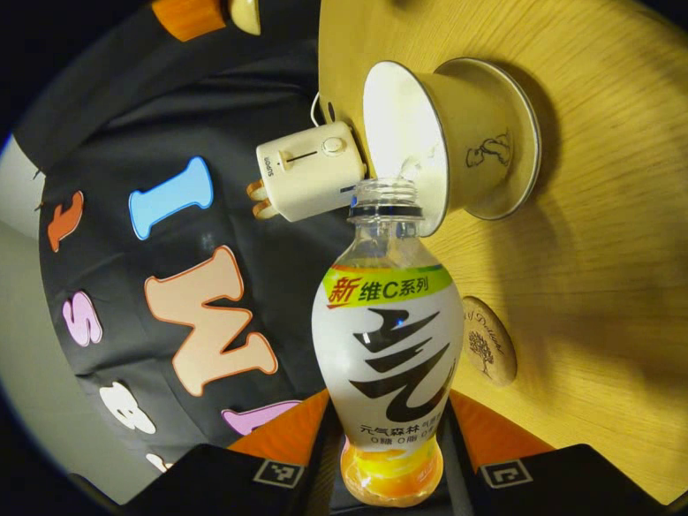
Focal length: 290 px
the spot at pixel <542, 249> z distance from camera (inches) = 4.4
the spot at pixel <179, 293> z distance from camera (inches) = 26.8
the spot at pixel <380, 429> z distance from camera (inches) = 3.6
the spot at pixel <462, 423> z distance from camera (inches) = 3.5
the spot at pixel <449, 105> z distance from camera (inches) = 2.8
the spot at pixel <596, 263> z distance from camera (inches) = 3.1
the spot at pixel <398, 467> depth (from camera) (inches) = 3.8
